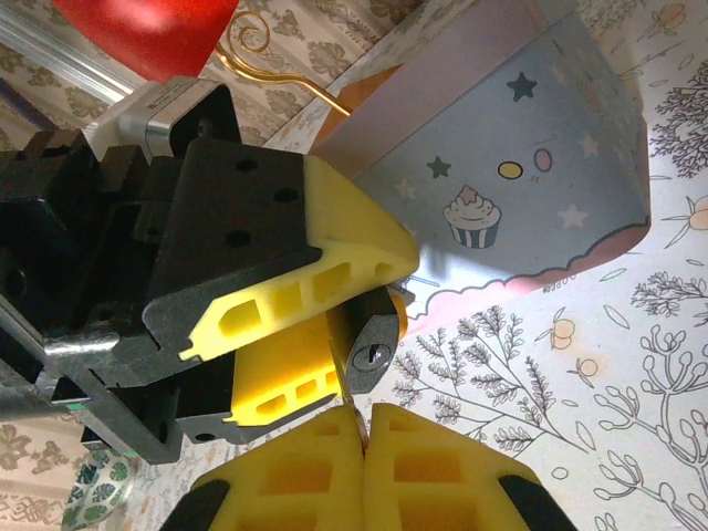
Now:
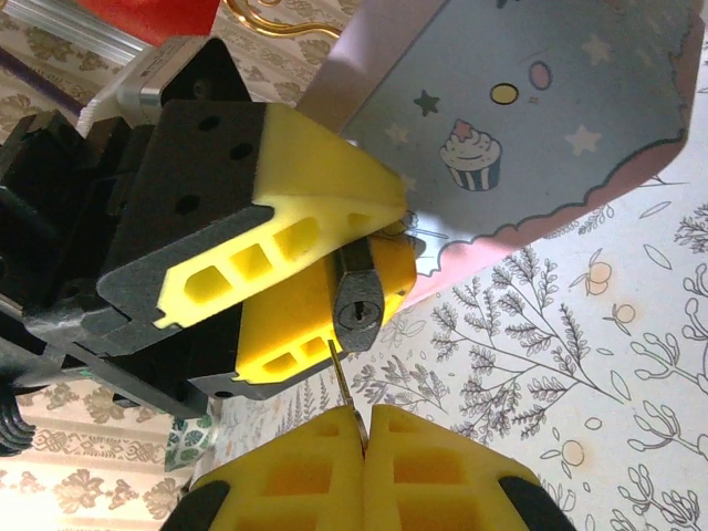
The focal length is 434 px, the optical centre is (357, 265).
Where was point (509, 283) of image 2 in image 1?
[475, 335]
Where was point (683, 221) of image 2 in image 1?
[637, 286]
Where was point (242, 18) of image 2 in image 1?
[224, 59]
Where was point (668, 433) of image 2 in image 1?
[632, 481]
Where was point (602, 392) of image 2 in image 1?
[568, 442]
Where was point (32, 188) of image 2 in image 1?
moved
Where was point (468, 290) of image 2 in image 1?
[433, 340]
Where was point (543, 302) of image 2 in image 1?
[509, 354]
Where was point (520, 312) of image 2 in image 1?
[486, 363]
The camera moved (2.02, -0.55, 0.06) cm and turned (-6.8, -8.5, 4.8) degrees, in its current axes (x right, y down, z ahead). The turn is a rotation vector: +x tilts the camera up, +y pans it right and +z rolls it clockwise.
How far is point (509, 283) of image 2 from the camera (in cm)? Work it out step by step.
In image 1: (475, 335)
Lens distortion: small
Corrected for the turn = (475, 335) rotated by (6.8, 8.5, -4.8) degrees = (549, 272)
Disparity in x = 549 − 509 = 40 px
Pixels from centre = 549 − 357 = 192 px
Depth = (focal length × move right − pixels from centre × move ahead) ÷ disparity = (434 × 2.02 − 192 × 0.06) ÷ 40 = (876.68 − 11.52) ÷ 40 = 865.16 ÷ 40 = 21.6 cm
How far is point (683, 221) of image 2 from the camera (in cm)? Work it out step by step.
In image 1: (637, 286)
Lens distortion: small
Corrected for the turn = (637, 286) rotated by (6.8, 8.5, -4.8) degrees = (739, 204)
Disparity in x = 739 − 683 = 56 px
Pixels from centre = 739 − 357 = 382 px
Depth = (focal length × move right − pixels from centre × move ahead) ÷ disparity = (434 × 2.02 − 382 × 0.06) ÷ 56 = (876.68 − 22.92) ÷ 56 = 853.76 ÷ 56 = 15.2 cm
